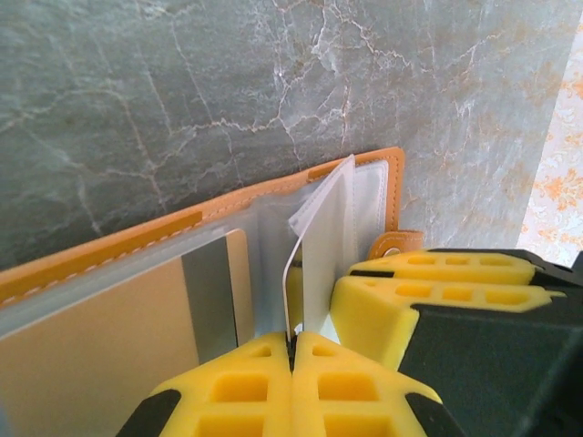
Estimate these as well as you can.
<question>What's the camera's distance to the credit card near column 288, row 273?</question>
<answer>3.8 inches.</answer>
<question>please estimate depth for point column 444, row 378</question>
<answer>3.6 inches.</answer>
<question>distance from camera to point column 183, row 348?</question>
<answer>3.0 inches.</answer>
